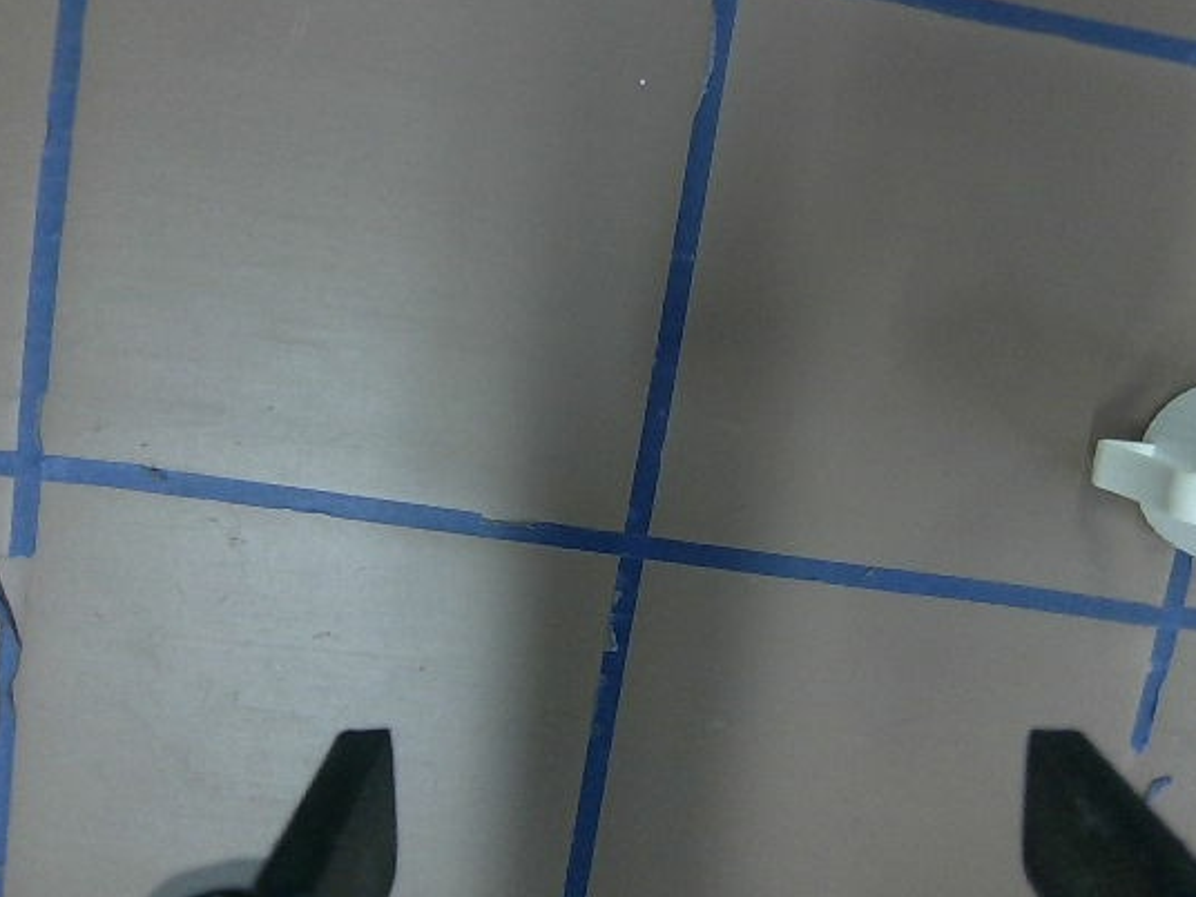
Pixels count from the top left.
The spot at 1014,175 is 0 mm above the table.
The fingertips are 259 mm off the table.
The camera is 408 mm above the table.
